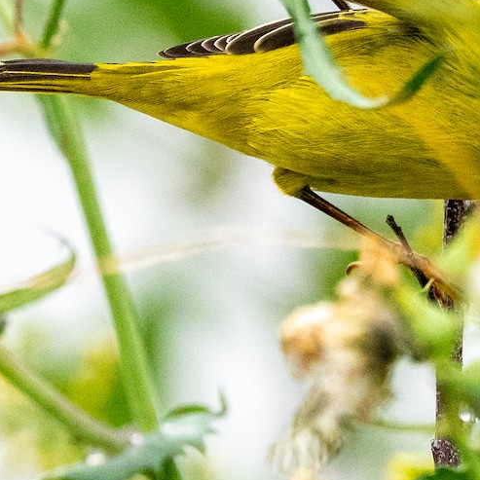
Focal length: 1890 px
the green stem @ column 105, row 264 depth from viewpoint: 0.269 metres
